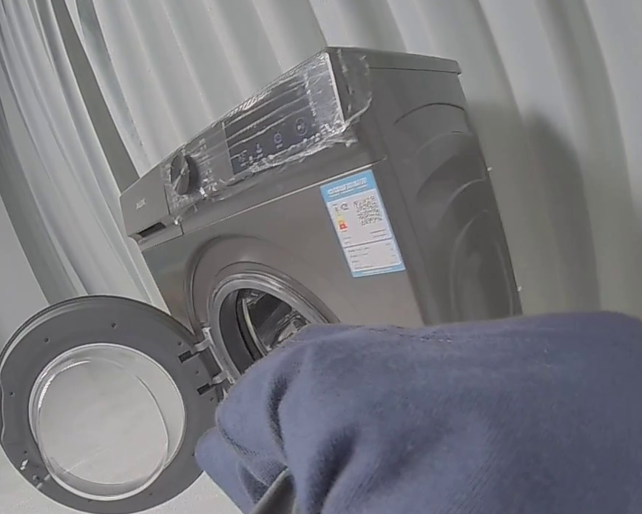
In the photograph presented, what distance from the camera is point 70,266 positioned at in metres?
2.590

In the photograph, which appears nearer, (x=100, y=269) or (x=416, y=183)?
(x=416, y=183)

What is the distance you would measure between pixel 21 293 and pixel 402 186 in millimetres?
4822

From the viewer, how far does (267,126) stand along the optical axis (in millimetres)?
427

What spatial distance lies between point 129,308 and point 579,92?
0.981 m

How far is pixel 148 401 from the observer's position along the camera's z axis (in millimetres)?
683

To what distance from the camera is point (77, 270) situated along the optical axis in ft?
8.323

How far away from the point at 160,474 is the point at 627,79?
1.258m

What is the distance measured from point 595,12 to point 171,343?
110.4 centimetres

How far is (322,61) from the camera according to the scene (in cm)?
35.9

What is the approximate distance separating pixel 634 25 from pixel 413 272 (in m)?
0.716

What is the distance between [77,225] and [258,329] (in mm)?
2012

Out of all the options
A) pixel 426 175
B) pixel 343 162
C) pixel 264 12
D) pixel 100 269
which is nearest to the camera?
pixel 343 162

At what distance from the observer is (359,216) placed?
404mm

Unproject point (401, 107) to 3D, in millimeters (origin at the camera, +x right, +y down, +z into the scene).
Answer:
(95, -178, 434)

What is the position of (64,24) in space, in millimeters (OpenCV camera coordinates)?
(-1207, -1085, 1446)

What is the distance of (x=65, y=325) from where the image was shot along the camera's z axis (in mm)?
622

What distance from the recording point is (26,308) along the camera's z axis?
12.161ft

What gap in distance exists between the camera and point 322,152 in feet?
1.306

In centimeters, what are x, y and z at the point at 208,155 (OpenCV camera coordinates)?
(-15.4, -13.9, 51.0)

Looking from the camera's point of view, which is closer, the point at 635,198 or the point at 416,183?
the point at 416,183

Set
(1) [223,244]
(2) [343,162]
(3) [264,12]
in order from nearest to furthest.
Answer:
(2) [343,162] → (1) [223,244] → (3) [264,12]

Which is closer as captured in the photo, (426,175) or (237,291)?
(426,175)
